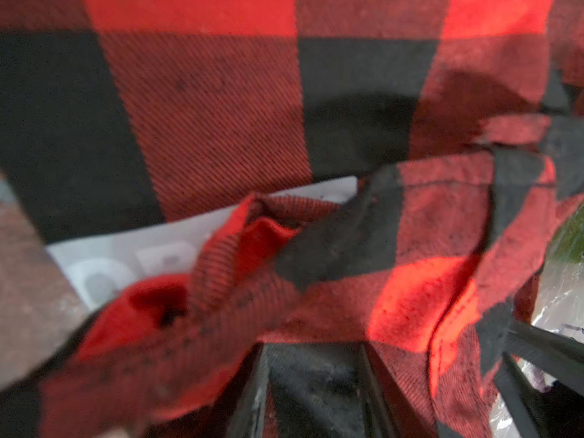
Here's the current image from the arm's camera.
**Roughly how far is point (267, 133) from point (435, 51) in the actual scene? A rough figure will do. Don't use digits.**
Fifty-five millimetres.

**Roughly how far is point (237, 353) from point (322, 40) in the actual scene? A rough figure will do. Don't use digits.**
Eighty-eight millimetres.

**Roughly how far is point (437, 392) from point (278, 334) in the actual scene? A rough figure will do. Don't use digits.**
Ninety-seven millimetres.

